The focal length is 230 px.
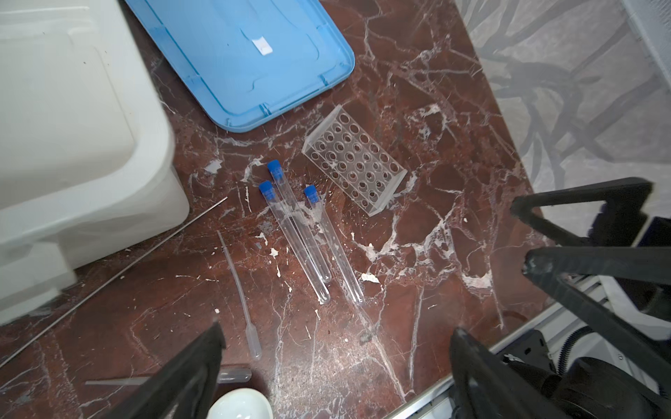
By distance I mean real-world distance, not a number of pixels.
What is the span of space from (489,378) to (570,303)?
9.0cm

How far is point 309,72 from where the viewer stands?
0.361m

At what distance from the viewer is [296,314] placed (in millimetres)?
284

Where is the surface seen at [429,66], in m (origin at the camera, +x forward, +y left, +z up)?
(0.458, -0.185, 0.258)

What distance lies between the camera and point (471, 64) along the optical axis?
50.0 centimetres

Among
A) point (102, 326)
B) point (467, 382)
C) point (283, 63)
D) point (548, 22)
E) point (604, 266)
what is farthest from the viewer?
point (548, 22)

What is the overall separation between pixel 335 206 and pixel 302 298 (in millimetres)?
121

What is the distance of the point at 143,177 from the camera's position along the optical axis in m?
0.115

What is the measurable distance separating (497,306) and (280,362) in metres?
0.345

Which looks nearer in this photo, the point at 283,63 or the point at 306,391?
the point at 306,391

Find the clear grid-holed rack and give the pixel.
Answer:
(354, 165)

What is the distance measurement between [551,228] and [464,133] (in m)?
0.297

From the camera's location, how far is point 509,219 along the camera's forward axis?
17.07 inches

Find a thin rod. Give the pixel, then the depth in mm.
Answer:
[107,282], 232 mm

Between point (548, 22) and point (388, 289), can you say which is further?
point (548, 22)

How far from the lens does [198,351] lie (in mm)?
82

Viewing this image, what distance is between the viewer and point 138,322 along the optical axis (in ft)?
0.775

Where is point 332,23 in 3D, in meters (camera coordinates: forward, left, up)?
(0.381, 0.002, 0.280)

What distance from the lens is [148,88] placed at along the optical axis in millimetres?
124
